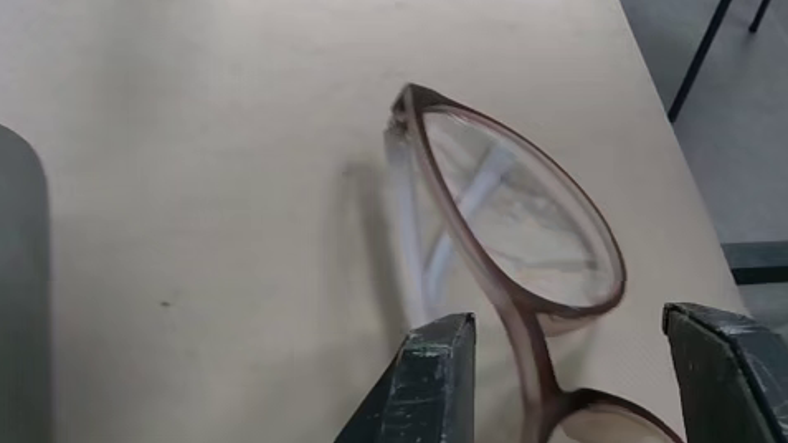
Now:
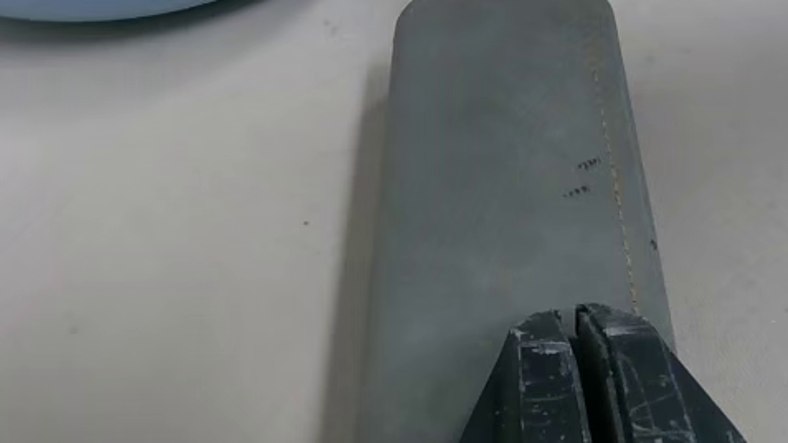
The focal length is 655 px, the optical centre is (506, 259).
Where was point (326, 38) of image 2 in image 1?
out of view
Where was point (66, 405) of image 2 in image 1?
out of view
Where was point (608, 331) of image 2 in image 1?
on the gripper
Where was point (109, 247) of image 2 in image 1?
out of view
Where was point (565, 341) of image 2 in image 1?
on the gripper
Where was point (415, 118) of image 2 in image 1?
out of view
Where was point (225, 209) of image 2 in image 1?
out of view
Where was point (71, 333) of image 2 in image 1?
out of view
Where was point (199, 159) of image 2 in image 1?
out of view
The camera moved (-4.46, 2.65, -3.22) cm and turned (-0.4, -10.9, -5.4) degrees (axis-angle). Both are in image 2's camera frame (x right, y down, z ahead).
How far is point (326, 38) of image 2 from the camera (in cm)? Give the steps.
Match in image 1: out of view, so can't triangulate
Depth by eye ≈ 18.7 cm
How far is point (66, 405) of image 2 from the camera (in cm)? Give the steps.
Match in image 1: out of view, so can't triangulate
Depth by eye ≈ 13.1 cm
